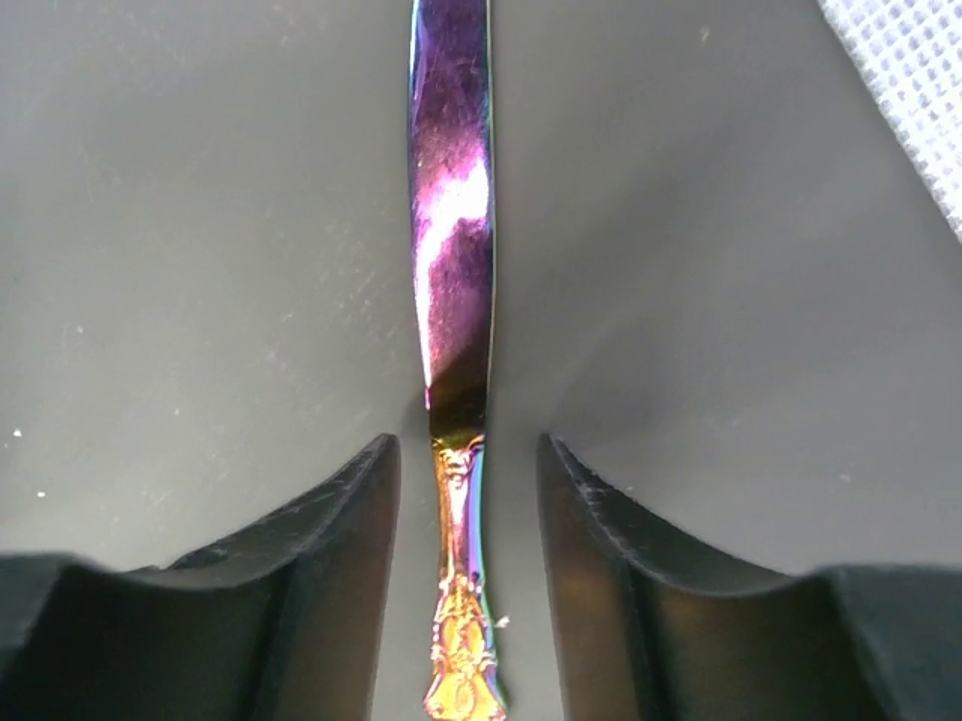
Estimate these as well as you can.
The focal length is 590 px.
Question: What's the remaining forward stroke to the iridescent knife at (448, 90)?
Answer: The iridescent knife at (448, 90): 45 mm.

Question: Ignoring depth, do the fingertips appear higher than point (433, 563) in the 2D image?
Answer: Yes.

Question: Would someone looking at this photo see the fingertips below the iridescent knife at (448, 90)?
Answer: Yes.

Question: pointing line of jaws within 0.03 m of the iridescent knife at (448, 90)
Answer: no

